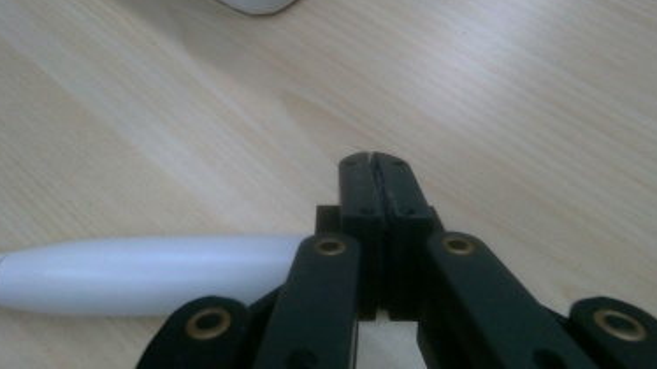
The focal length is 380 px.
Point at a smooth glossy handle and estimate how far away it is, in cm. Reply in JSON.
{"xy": [141, 274], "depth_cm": 10.4}
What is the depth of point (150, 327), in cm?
12.6
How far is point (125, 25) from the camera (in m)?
0.196
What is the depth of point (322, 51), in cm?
20.4
